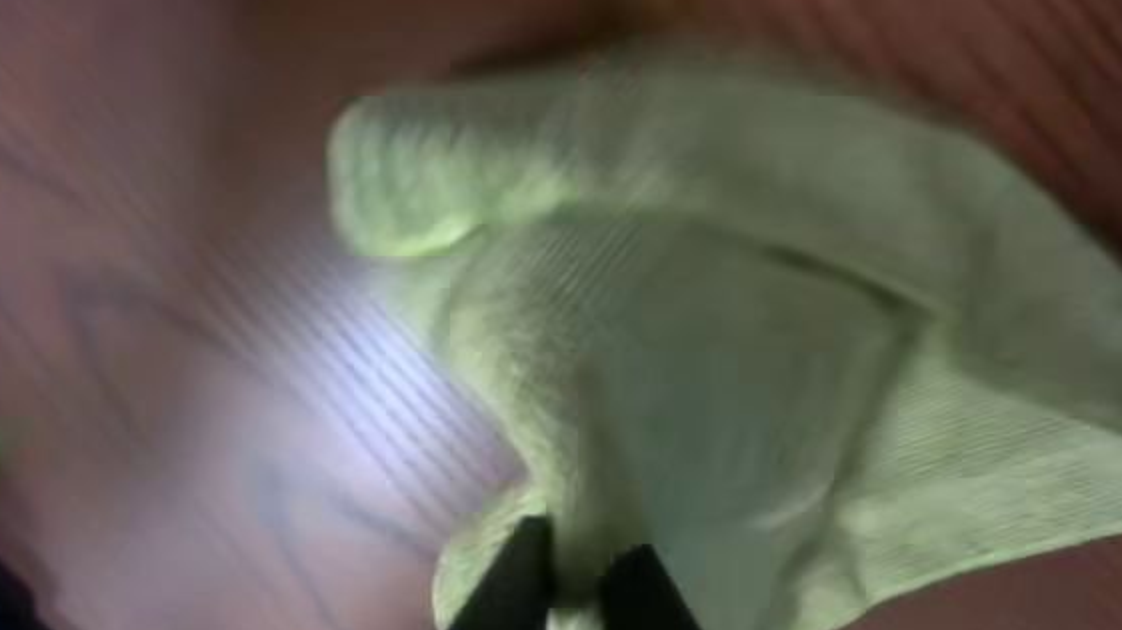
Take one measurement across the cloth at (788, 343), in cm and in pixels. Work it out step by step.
Physical size ≈ 19.2 cm
Opposite edges: (715, 54), (857, 614)
Apparent size = √((857 − 715)² + (614 − 54)²) = 578 px
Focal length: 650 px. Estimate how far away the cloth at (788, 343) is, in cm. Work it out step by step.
Depth = focal length × physical size / apparent size = 650 × 19.2 / 578 = 21.6 cm
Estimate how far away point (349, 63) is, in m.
0.217
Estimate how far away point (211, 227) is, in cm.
24.4
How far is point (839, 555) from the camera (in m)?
0.218
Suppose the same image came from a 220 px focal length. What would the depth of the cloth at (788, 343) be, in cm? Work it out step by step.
Depth = focal length × physical size / apparent size = 220 × 19.2 / 578 = 7.3 cm
